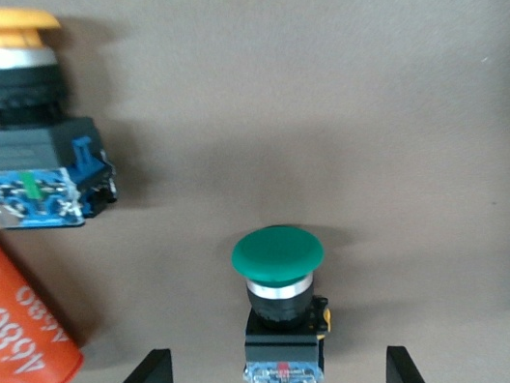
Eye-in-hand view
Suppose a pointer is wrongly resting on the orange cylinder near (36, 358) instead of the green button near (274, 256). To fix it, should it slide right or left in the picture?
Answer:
Right.
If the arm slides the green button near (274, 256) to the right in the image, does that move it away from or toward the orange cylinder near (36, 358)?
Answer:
Away from.
